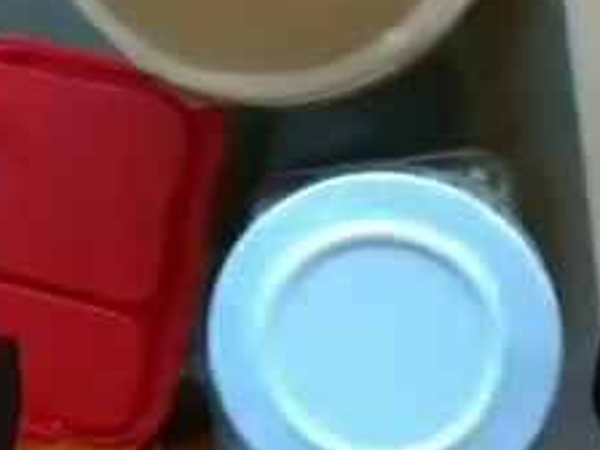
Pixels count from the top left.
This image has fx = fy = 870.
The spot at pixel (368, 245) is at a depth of 4.4 in.
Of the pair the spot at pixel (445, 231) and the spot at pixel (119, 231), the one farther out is the spot at pixel (119, 231).
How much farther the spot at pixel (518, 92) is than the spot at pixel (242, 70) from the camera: 3.8 in.
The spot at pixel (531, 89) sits 8.4 in from the camera.
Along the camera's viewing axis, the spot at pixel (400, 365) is 4.5 in out.
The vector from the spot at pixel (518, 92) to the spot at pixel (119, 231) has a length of 4.5 in.
